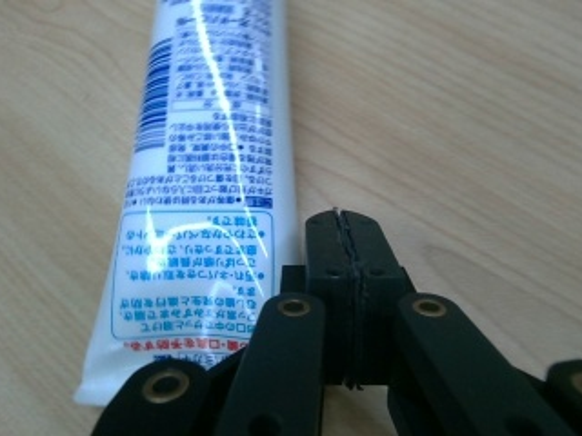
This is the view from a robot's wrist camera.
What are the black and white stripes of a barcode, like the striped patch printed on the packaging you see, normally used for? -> A barcode is scanned to identify a product, such as at a shop checkout.
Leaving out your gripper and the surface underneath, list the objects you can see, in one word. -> Tube
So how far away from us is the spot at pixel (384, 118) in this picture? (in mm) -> 132 millimetres.
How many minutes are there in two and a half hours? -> 150 minutes
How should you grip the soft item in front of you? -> Pinch it gently so that its contents aren't squeezed out.
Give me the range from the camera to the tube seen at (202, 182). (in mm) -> 102 millimetres.
